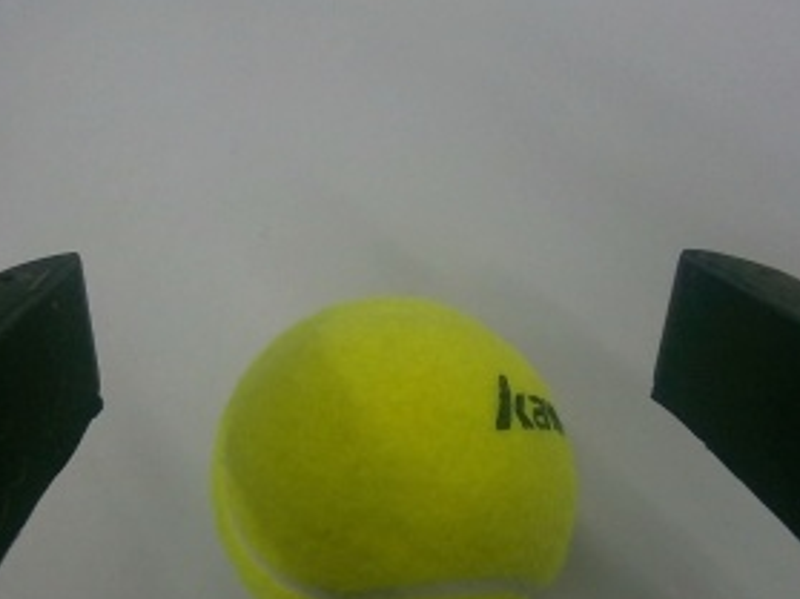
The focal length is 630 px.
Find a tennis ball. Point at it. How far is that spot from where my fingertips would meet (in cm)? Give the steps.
Where the fingertips would meet: at (380, 328), depth ≈ 11.2 cm
Tennis ball: at (394, 485), depth ≈ 8.7 cm
Ahead = object depth - fingertip depth = 8.7 - 11.2 = -2.5 cm
Right of the fingertips ≈ 0.0 cm
Down from the fingertips ≈ 2.1 cm
Straight-line distance = sqrt(ahead^2 + right^2 + down^2) = sqrt((-2.5)^2 + 0.0^2 + 2.1^2) = 3.3 cm
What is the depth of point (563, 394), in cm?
15.1
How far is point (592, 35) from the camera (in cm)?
19.6
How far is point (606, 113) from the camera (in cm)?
18.3
